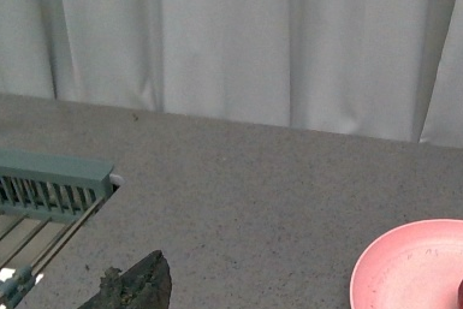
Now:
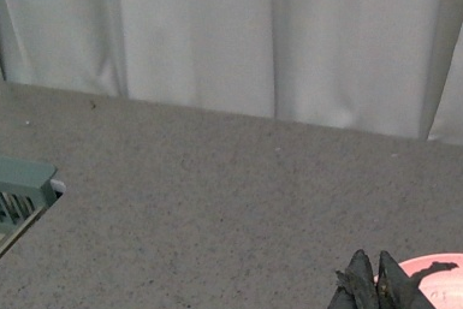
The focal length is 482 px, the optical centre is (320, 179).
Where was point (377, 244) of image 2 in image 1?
[381, 218]
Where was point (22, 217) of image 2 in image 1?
[83, 207]
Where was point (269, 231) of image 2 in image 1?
[294, 210]
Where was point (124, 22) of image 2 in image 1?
[165, 47]
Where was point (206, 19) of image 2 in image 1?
[235, 44]
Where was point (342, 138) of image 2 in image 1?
[347, 142]
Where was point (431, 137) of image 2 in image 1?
[421, 140]
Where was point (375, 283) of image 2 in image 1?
on the gripper
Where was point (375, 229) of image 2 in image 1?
[379, 207]
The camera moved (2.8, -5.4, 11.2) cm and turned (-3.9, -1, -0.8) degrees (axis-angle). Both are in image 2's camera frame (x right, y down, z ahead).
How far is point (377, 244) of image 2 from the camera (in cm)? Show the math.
Match in image 1: (381, 218)
Lens distortion: small
With the camera's turn undone = (381, 218) rotated by (3.9, 1, 0.8) degrees = (389, 186)
Shift in y = 186 - 244 = -58 px
Pixels from centre = 186 - 179 = 7 px
Depth = (focal length * move down - pixels from centre * move ahead) / shift = (482 * (-5.4) - 7 * 11.2) / (-58) = (-2602.8 - 78.4) / (-58) = -2681.2 / (-58) = 46.2 cm
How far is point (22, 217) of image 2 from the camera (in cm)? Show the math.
Match in image 1: (83, 207)
Lens distortion: small
With the camera's turn undone = (83, 207) rotated by (3.9, 1, 0.8) degrees = (94, 171)
Shift in x = 94 - 22 = 72 px
Pixels from centre = 94 - 320 = -226 px
Depth = (focal length * move right - pixels from centre * move ahead) / shift = (482 * 2.8 - (-226) * 11.2) / 72 = (1349.6 - (-2531.2)) / 72 = 3880.8 / 72 = 53.9 cm
